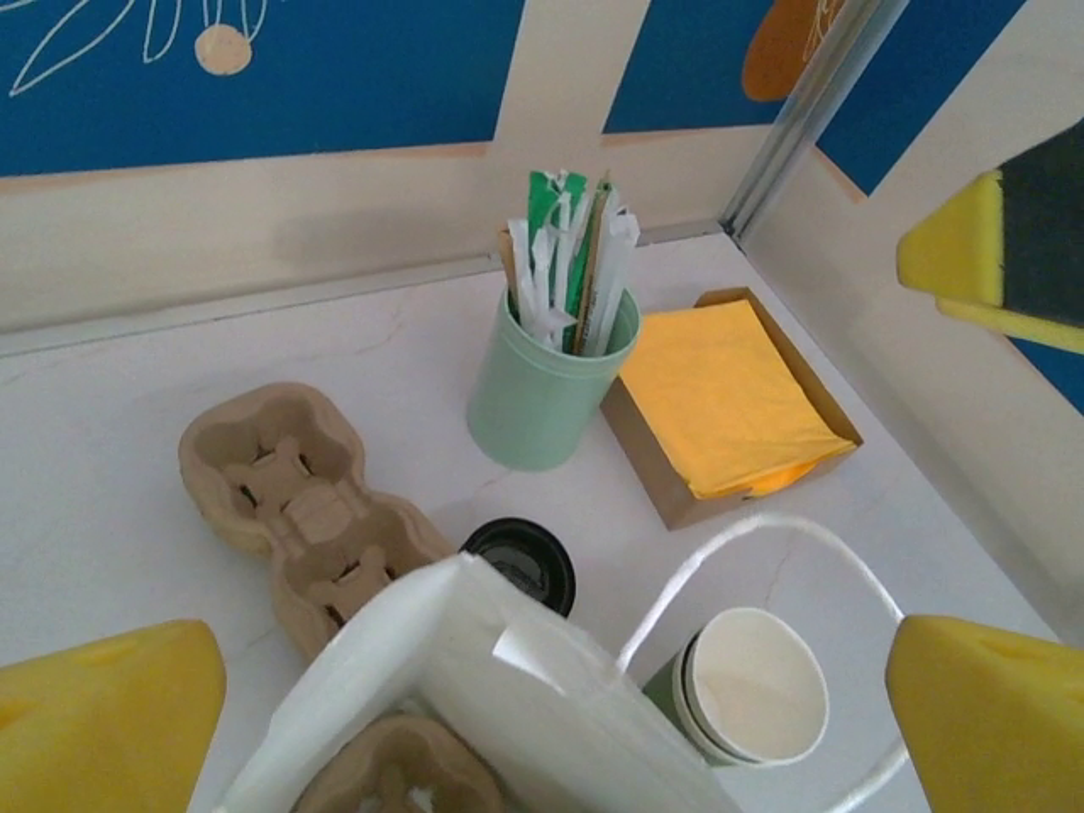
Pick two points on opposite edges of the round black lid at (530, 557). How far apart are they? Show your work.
Actual span ≈ 8.1 cm
Endpoints: (482, 525), (575, 587)
Apparent span = √((575 − 482)² + (587 − 525)²) = 112 px
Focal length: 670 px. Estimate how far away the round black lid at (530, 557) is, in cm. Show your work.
Depth = focal length × actual span / apparent span = 670 × 8.1 / 112 = 48.5 cm
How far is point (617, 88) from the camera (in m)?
0.644
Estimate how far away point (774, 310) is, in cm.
79.4
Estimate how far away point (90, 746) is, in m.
0.070
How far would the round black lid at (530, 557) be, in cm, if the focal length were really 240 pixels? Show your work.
Depth = focal length × actual span / apparent span = 240 × 8.1 / 112 = 17.4 cm
